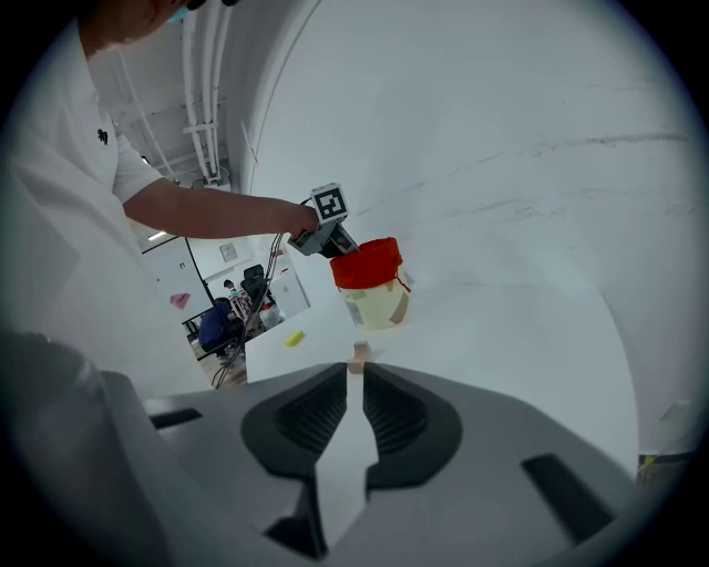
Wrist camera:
[request] From the camera's point of view, is the spot at column 393, row 317 or the spot at column 248, row 270 farther away?
[reply] The spot at column 248, row 270 is the more distant one.
[request] Could you estimate how far the spot at column 384, row 135 is from the camera?
[reply] Roughly 41.9 cm from the viewpoint.
[request] distance camera the spot at column 505, row 277
[reply] Maybe 35.2 cm.
[request] I'd like the distance from the camera to the spot at column 298, row 308.
[reply] The spot at column 298, row 308 sits about 174.4 cm away.
[request] Of the spot at column 400, row 239 and the spot at column 497, row 213, which has the smaller depth?
[reply] The spot at column 497, row 213 is closest.
[request] Give an estimate of the distance between the spot at column 384, row 135 and the spot at column 298, row 308.
[reply] The distance is about 167.3 cm.
